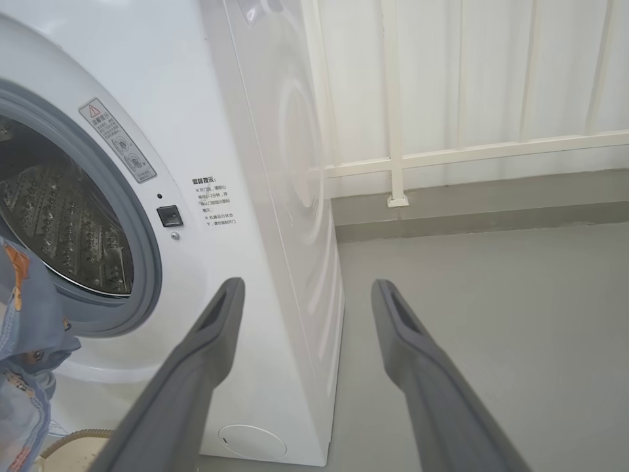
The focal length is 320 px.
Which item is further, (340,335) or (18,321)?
(340,335)

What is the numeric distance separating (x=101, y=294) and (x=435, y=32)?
1014 mm

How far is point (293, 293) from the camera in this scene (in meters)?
0.368

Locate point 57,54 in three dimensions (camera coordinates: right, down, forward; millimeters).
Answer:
(-206, -146, 239)

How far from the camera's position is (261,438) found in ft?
1.467

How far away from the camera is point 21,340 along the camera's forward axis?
218mm

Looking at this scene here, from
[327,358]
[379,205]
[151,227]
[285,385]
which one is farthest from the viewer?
[379,205]

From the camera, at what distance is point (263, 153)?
0.302 metres

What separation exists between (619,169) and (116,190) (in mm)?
1393

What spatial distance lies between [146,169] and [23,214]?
13.83 inches

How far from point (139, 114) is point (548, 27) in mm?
1061

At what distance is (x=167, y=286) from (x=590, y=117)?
1.171 m

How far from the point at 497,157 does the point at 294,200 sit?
864mm

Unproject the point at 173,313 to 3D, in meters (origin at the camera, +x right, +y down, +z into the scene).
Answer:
(-0.169, 0.093, 0.374)

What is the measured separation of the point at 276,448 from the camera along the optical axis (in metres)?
0.453

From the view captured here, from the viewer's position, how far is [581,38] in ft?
2.769

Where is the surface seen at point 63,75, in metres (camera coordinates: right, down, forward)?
(-0.208, -0.134, 0.249)

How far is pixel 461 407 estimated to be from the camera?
0.063 meters

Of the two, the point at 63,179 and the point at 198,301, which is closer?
the point at 198,301

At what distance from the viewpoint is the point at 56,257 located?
0.488 m

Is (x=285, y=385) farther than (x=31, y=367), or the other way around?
(x=285, y=385)

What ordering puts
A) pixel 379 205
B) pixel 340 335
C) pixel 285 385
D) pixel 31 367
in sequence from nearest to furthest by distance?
pixel 31 367, pixel 285 385, pixel 340 335, pixel 379 205

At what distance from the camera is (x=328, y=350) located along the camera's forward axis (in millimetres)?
551
